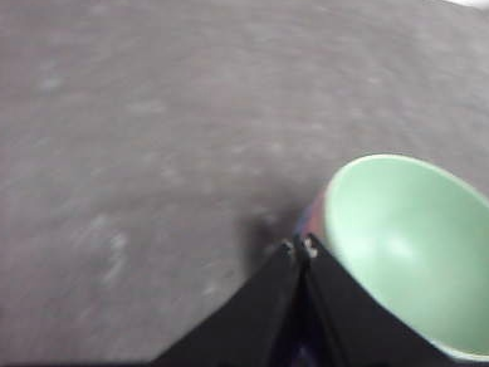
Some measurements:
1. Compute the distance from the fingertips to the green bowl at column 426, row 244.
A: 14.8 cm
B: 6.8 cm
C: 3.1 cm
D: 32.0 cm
D
